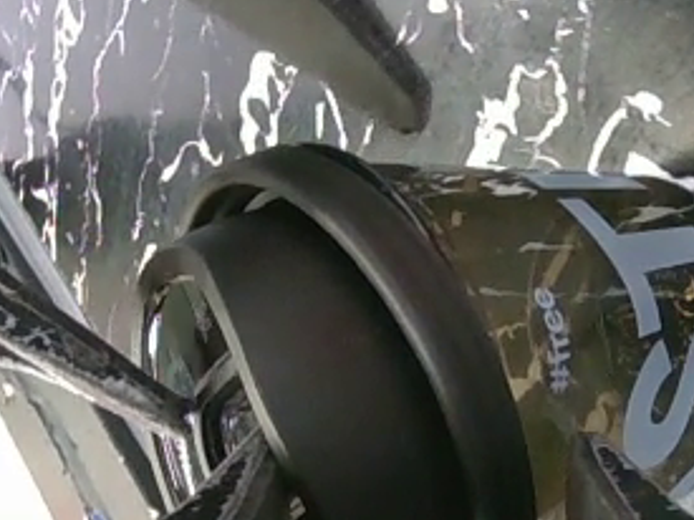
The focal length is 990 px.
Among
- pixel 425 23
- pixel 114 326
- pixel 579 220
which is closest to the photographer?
pixel 579 220

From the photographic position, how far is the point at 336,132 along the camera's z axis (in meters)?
0.30

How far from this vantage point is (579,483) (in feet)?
0.41

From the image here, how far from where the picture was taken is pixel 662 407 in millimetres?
155

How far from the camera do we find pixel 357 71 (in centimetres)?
16.0

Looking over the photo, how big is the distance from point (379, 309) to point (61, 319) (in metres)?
0.04

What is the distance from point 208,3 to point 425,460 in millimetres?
88

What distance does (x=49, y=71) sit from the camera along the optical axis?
0.49 m

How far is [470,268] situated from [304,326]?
0.079ft

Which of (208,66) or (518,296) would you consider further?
(208,66)

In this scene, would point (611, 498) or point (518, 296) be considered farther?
point (518, 296)

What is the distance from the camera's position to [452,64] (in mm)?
257

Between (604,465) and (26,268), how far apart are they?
488mm

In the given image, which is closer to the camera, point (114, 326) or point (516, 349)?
point (516, 349)

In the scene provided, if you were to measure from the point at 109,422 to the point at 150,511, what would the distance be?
0.05 m

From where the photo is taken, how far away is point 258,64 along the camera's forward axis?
0.33 m

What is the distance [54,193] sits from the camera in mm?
511

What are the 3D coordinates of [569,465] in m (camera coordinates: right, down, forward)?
(0.030, 0.028, 0.132)

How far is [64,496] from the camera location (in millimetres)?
566

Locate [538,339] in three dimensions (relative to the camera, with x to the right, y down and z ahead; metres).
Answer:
(0.027, 0.011, 0.136)

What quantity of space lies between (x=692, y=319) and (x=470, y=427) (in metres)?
0.06

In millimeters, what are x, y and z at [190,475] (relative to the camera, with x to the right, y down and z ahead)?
(-24, 34, 157)

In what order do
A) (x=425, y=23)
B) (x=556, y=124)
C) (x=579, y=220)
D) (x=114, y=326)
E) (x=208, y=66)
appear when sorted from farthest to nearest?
(x=114, y=326), (x=208, y=66), (x=425, y=23), (x=556, y=124), (x=579, y=220)
